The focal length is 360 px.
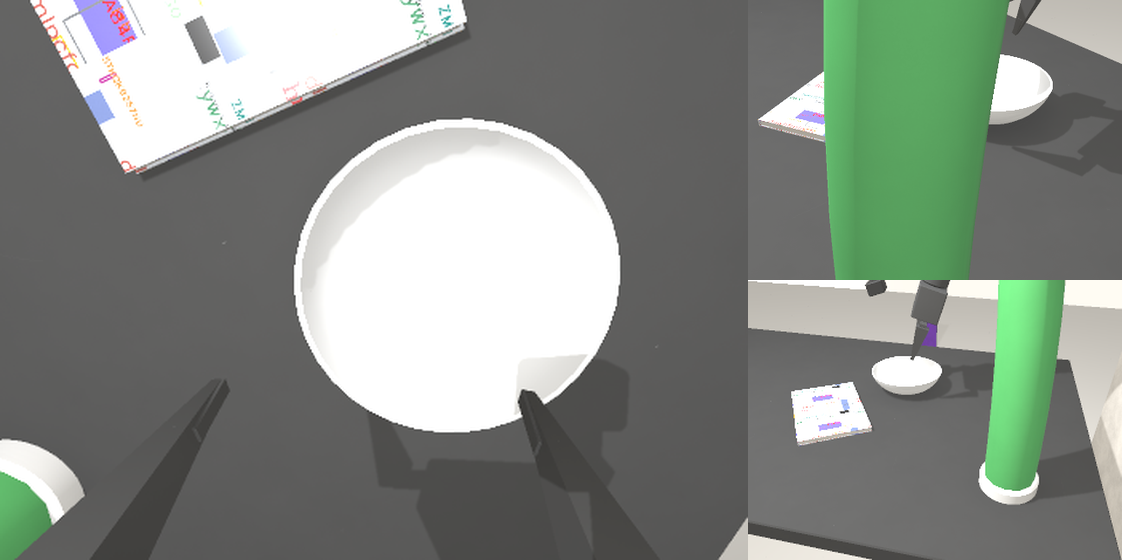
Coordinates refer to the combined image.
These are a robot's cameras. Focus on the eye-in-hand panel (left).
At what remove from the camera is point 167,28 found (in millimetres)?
192

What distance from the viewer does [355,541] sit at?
268 mm

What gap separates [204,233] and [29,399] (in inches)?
7.28

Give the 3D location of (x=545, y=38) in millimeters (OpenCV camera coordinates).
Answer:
(86, -118, 180)

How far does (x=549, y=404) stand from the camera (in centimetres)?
22.4

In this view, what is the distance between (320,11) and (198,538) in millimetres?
366

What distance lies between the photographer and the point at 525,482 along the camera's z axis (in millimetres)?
240

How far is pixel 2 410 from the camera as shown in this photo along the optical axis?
0.273 m

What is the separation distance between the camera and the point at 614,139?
186 mm

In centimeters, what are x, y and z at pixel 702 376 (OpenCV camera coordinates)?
(20.9, 6.3, 20.8)

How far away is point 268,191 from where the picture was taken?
21.4cm

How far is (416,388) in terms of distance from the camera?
0.676ft
